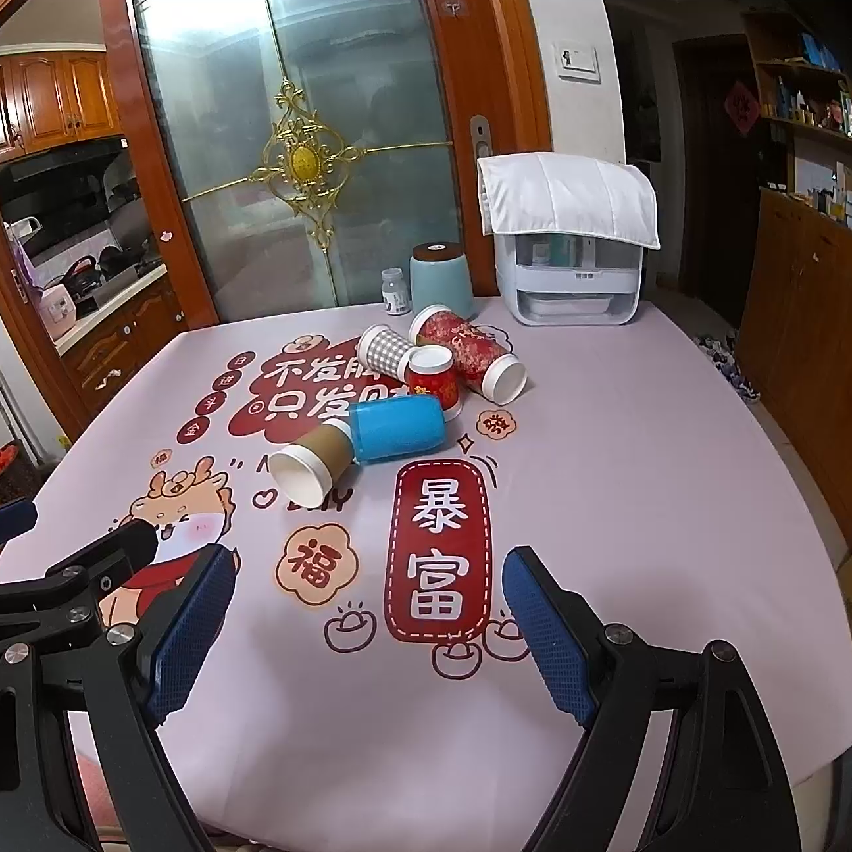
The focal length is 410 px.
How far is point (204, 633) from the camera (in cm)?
9.3
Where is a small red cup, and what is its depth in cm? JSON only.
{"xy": [429, 369], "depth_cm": 46.5}
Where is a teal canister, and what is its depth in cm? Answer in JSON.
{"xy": [440, 280], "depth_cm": 63.8}
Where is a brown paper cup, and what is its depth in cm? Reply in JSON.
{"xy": [304, 470], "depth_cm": 42.3}
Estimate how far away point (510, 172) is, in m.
0.490
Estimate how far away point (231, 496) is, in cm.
47.0
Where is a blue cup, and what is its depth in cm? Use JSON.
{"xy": [389, 428], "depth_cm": 43.6}
